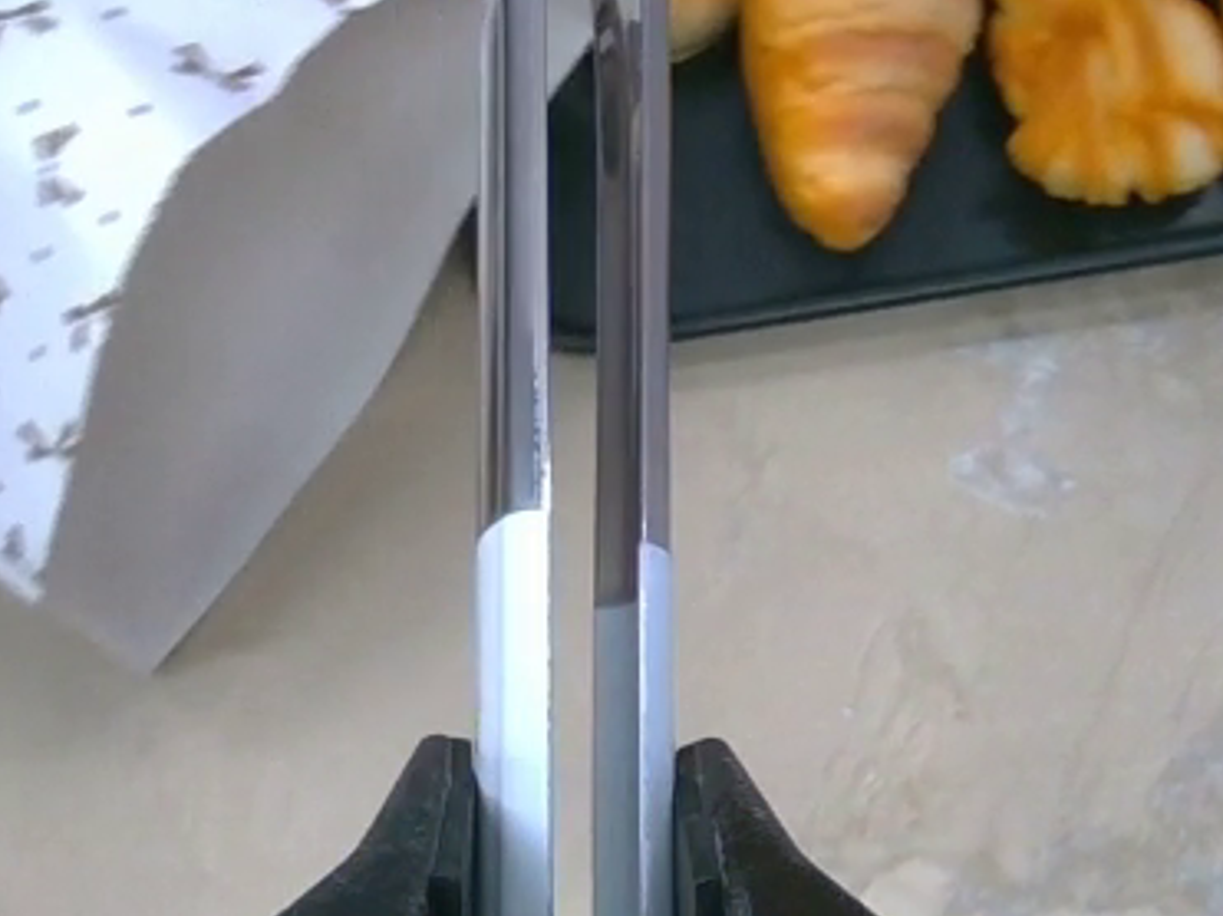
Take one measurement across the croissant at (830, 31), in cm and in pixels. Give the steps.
Physical size ≈ 6.6 cm
Opposite edges: (743, 31), (974, 31)
Size in pixels = 974 - 743 = 231 px
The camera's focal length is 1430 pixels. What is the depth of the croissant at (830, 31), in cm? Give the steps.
Depth = focal length * physical size / size in pixels = 1430 * 6.6 / 231 = 40.9 cm
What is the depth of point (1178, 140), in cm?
41.1
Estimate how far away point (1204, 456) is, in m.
0.422
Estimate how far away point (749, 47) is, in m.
0.411
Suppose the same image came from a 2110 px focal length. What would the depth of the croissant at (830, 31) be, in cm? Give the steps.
Depth = focal length * physical size / size in pixels = 2110 * 6.6 / 231 = 60.3 cm
